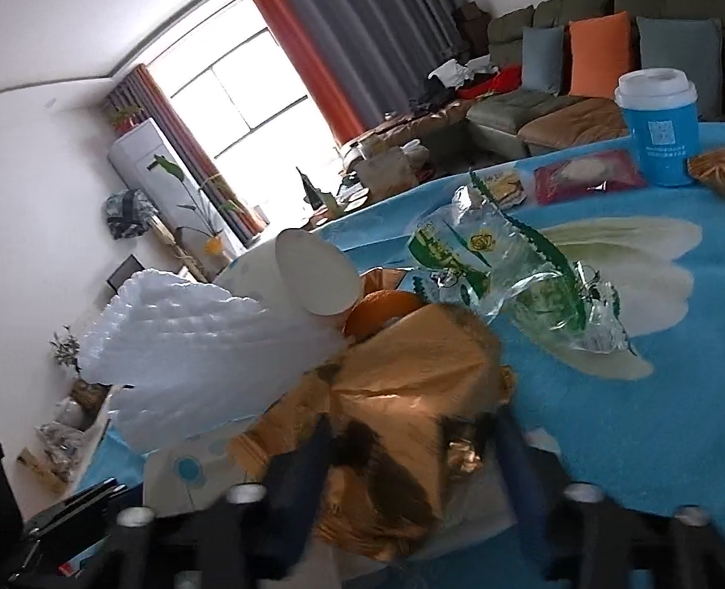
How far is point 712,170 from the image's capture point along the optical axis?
0.521 ft

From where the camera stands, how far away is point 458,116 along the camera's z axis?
2152mm

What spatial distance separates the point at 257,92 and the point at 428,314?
4.034 meters

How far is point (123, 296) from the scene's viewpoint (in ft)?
0.334

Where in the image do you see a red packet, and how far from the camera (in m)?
[589, 173], 0.245 m

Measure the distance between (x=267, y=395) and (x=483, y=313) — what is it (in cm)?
9.4

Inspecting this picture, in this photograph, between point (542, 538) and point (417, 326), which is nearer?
point (542, 538)

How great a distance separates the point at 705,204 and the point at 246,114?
13.337 feet

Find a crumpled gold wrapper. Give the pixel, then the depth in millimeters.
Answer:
(408, 400), 109 millimeters

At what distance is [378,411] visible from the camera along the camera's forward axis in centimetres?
11.2

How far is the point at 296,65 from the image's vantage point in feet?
10.284

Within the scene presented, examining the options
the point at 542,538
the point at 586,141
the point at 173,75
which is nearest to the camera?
the point at 542,538

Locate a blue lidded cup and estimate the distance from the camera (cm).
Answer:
(662, 129), 17.2 cm

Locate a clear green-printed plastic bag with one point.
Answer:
[509,276]

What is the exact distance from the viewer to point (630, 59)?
105.3 cm

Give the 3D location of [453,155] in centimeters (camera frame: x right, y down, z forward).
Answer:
(56.2, -91.0, 232.7)

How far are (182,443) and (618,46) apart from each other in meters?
1.793

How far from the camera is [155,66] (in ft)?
10.085

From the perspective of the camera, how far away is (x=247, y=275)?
6.75 inches

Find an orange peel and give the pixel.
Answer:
(382,310)

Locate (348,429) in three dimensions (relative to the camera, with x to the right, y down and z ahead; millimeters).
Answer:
(-5, 42, 115)

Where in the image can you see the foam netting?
[182,355]

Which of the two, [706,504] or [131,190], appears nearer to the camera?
[706,504]
